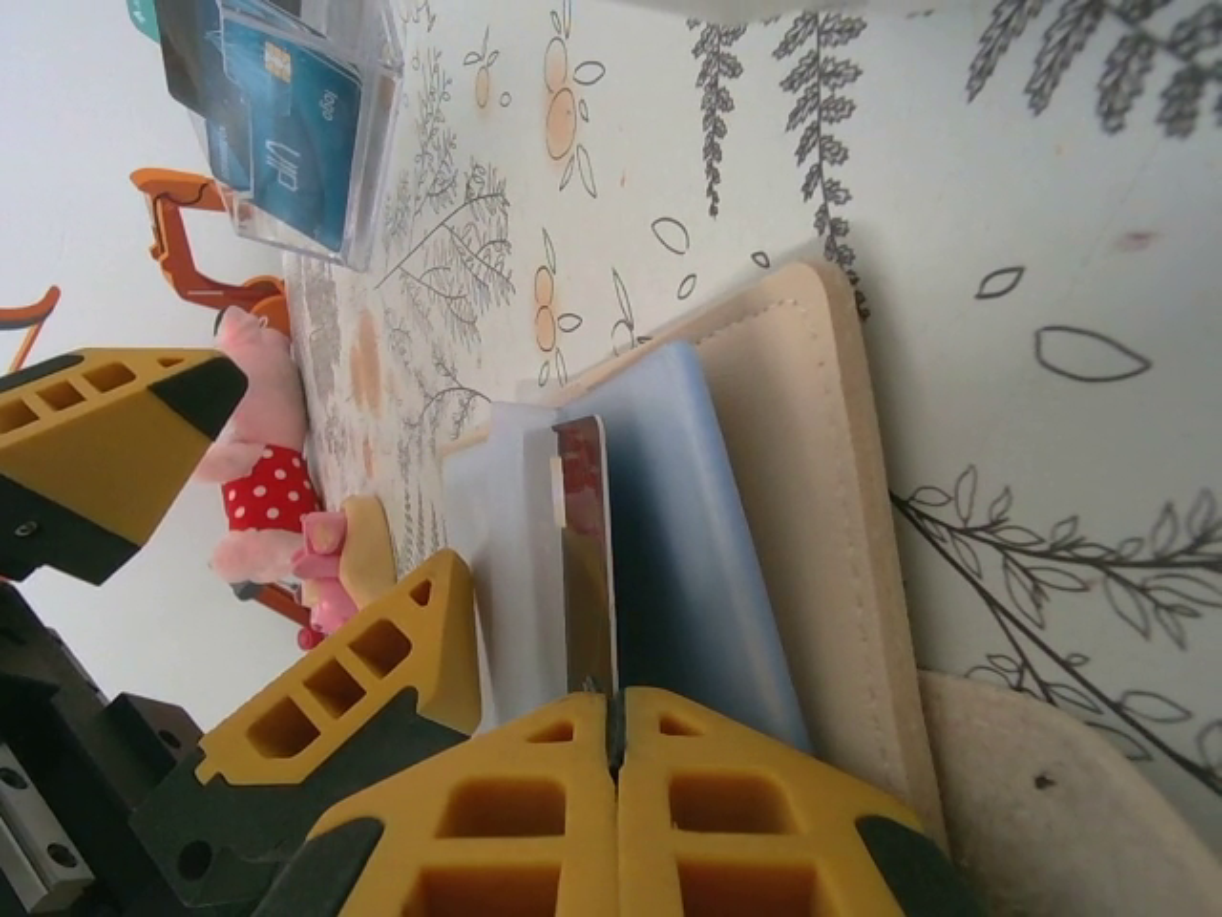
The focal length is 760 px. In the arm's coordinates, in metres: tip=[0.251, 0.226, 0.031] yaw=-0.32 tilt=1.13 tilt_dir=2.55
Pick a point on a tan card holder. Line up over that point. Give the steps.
Tan card holder: at (814, 478)
Where the gripper would land: (743, 695)
Offset right in the image ~ 0.015 m
Offset up in the image ~ 0.034 m
Image right, in the arm's axes = (cos(yaw), sin(yaw)) = (cos(-0.32), sin(-0.32)) = (0.949, -0.315)
Image up, in the arm's axes = (-sin(yaw), cos(yaw)) = (0.315, 0.949)
Move = offset right * image right + offset up * image up = 0.015 * (0.949, -0.315) + 0.034 * (0.315, 0.949) = (0.025, 0.028) m
New position = tip + move = (0.251, 0.226) + (0.025, 0.028) = (0.276, 0.254) m
Distance to move = sqrt(0.025**2 + 0.028**2) = 0.038 m
Lined up to begin with (within 0.02 m)? 0.038 >= 0.02, so no
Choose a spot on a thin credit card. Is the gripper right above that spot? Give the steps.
Thin credit card: at (587, 554)
Where the gripper would land: (743, 695)
Offset right in the image ~ -0.013 m
Offset up in the image ~ 0.019 m
Image right, in the arm's axes = (cos(yaw), sin(yaw)) = (cos(-0.32), sin(-0.32)) = (0.949, -0.315)
Image up, in the arm's axes = (-sin(yaw), cos(yaw)) = (0.315, 0.949)
Move = offset right * image right + offset up * image up = -0.013 * (0.949, -0.315) + 0.019 * (0.315, 0.949) = (-0.006, 0.022) m
New position = tip + move = (0.251, 0.226) + (-0.006, 0.022) = (0.245, 0.248) m
Distance to move = sqrt((-0.006)**2 + 0.022**2) = 0.023 m
Lined up (within 0.02 m)? 0.023 >= 0.02, so no
